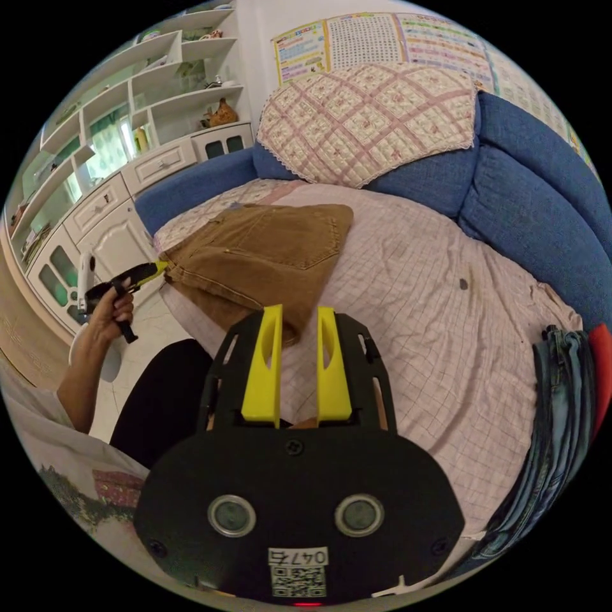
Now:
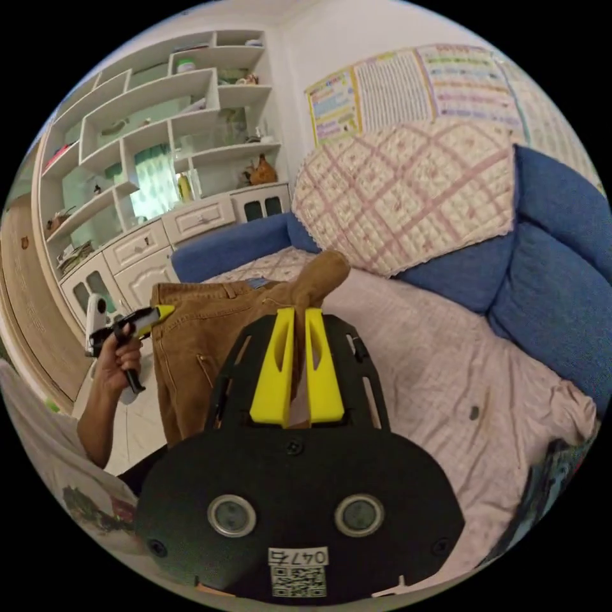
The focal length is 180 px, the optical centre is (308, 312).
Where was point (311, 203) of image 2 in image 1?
[278, 130]
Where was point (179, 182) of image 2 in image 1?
[136, 136]
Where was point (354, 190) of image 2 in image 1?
[322, 114]
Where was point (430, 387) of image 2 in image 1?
[415, 261]
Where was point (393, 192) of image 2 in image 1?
[362, 113]
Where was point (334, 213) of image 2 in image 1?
[303, 136]
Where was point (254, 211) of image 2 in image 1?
[215, 150]
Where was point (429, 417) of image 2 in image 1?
[421, 281]
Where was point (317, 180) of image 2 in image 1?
[285, 110]
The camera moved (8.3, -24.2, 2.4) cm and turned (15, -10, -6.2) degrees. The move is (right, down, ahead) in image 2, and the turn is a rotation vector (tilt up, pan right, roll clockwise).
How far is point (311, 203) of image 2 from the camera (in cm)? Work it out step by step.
Match in image 1: (278, 130)
Lens distortion: too large to triangulate
Estimated depth ~ 124.7 cm
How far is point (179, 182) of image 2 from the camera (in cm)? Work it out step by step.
Match in image 1: (136, 136)
Lens distortion: too large to triangulate
Estimated depth ~ 155.6 cm
